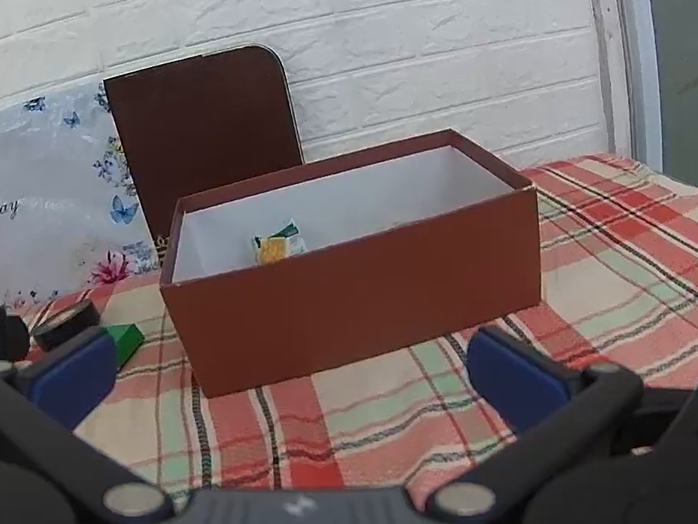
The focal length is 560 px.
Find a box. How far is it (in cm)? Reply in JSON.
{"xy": [420, 232], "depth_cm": 36.0}
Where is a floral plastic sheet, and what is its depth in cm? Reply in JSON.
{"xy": [15, 208], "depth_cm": 60.5}
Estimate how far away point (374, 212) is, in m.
0.54
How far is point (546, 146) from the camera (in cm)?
72.1
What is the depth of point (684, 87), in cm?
71.3
